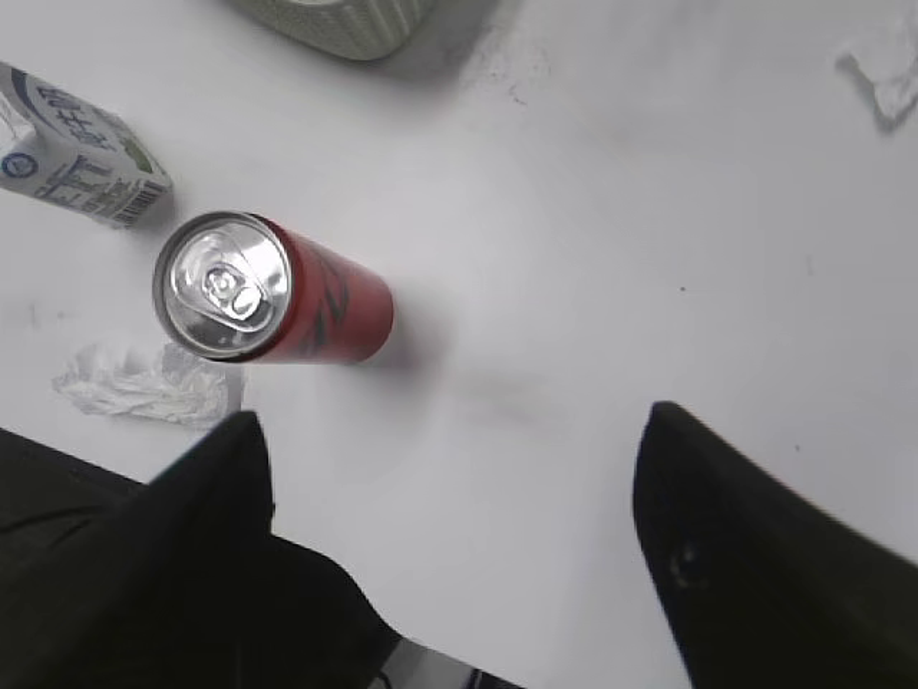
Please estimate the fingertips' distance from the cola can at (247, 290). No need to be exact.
6 inches
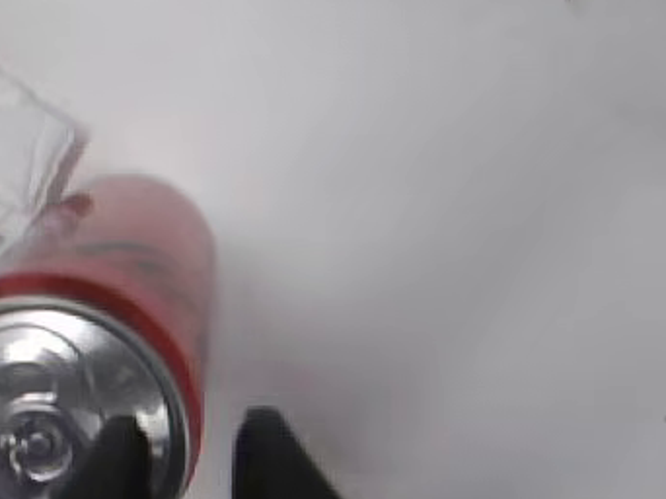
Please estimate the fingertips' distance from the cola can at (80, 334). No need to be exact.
2 inches
